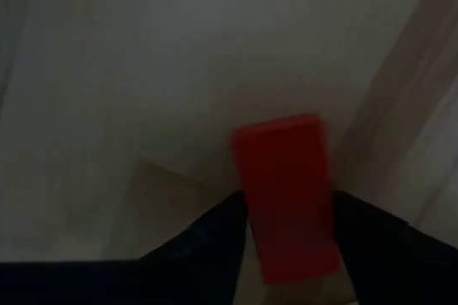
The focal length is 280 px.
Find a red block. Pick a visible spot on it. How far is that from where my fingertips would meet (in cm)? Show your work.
Where the fingertips would meet: pixel (291, 200), depth ≈ 10.9 cm
Red block: pixel (280, 145), depth ≈ 9.1 cm
Forward = object depth - fingertip depth = 9.1 - 10.9 = -1.8 cm
Right of the fingertips ≈ -0.5 cm
Down from the fingertips ≈ -2.1 cm
Total distance = sqrt(forward^2 + right^2 + down^2) = sqrt((-1.8)^2 + (-0.5)^2 + (-2.1)^2) = 2.8 cm
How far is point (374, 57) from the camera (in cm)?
9.4
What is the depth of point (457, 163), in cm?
11.0
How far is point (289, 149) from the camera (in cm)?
9.1
